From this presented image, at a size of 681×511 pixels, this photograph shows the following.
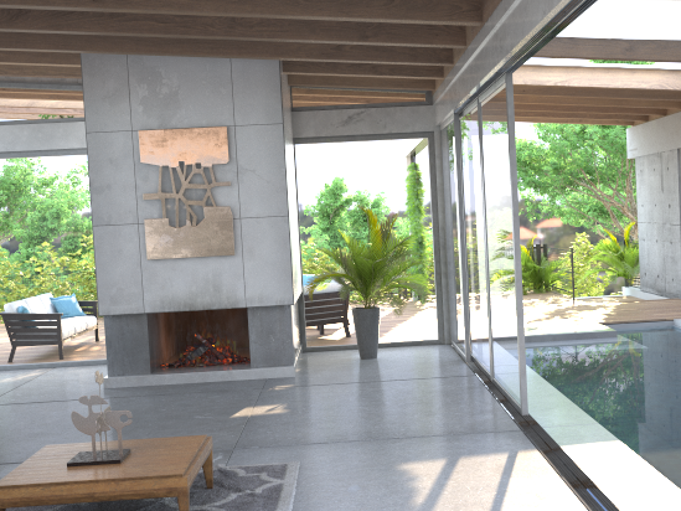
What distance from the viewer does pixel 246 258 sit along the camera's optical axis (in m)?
11.7

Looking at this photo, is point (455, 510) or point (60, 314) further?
point (60, 314)

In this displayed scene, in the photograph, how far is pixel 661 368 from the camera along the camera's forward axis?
1109 cm

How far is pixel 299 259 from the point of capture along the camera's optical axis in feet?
44.7

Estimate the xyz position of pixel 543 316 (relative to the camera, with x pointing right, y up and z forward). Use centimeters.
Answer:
(303, -92, 1622)

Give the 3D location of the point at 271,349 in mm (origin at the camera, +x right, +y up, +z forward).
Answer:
(-741, -1007, 11864)

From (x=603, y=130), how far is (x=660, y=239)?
4546mm

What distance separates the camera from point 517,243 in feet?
28.4

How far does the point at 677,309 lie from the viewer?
1615 centimetres

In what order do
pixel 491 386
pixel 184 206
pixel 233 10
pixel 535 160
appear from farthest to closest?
pixel 535 160 → pixel 184 206 → pixel 491 386 → pixel 233 10

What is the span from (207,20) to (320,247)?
4.56m

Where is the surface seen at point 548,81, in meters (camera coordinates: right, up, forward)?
(2.87, 2.40, 15.03)

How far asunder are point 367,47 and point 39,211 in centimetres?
511

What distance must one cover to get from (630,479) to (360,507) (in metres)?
1.65

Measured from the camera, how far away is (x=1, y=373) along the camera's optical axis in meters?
13.5

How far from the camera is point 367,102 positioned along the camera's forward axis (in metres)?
13.8

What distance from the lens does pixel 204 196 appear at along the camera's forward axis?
11.6 meters

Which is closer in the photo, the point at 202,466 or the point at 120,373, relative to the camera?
the point at 202,466

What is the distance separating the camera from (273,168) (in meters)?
11.7

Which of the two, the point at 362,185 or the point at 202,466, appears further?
the point at 362,185

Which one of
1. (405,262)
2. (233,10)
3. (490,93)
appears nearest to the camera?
(233,10)

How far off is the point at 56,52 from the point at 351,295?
178 inches

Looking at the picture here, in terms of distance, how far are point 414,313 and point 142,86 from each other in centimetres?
448
